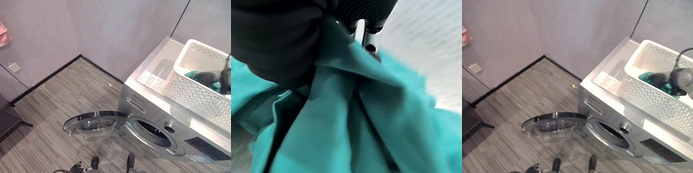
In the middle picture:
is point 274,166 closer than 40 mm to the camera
nope

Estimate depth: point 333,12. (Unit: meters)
Approximately 0.086 m.

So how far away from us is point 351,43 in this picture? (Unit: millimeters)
93 mm.

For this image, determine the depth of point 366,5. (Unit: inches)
Around 2.9 in.

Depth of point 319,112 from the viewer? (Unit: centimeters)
Estimated at 8.2 cm.

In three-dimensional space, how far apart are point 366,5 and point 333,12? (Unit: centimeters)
roughly 2.4 cm

